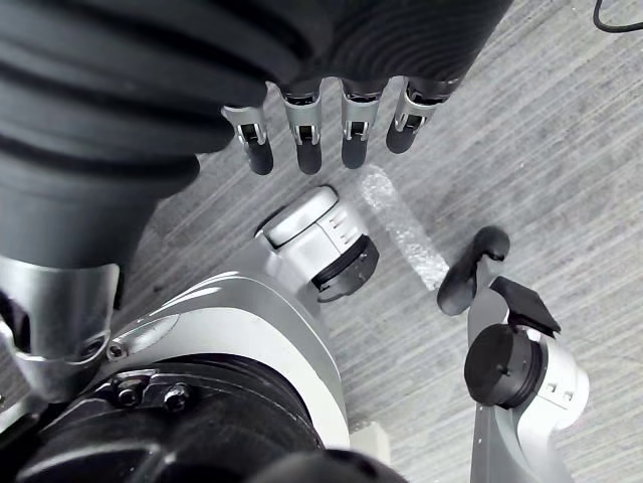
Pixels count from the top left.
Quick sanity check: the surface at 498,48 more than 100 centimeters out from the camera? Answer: no
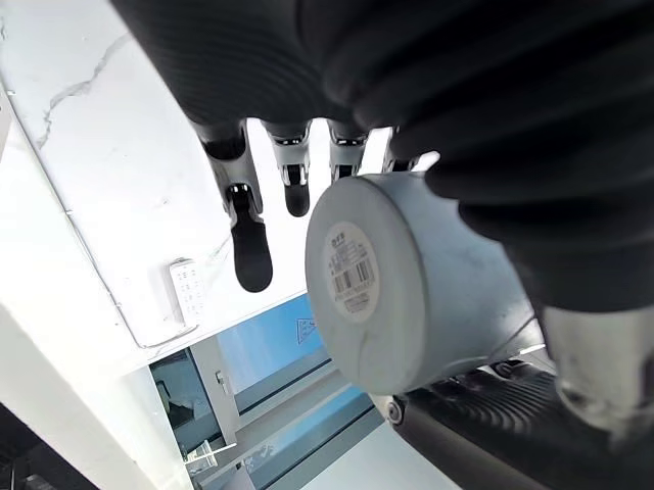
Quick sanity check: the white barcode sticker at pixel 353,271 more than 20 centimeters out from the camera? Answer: no
